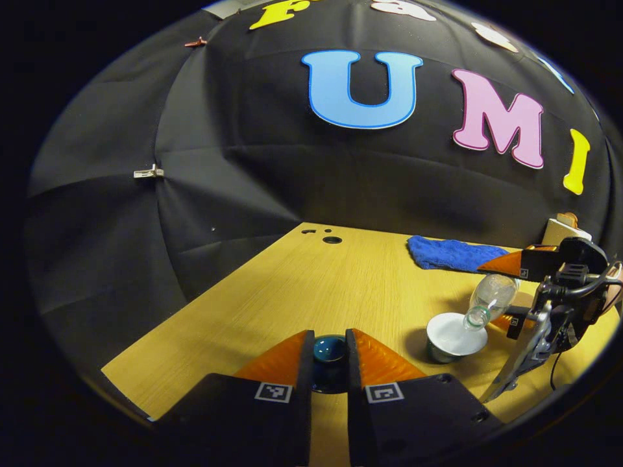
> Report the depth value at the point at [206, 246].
26 in
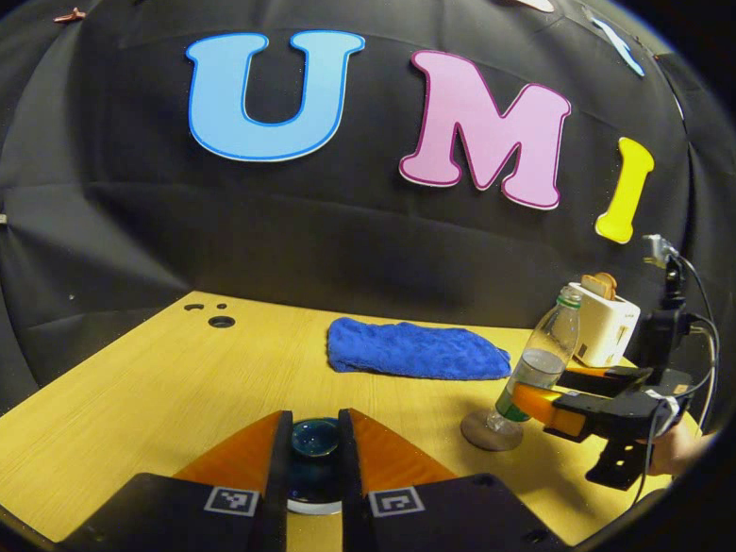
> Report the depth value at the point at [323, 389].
16 in
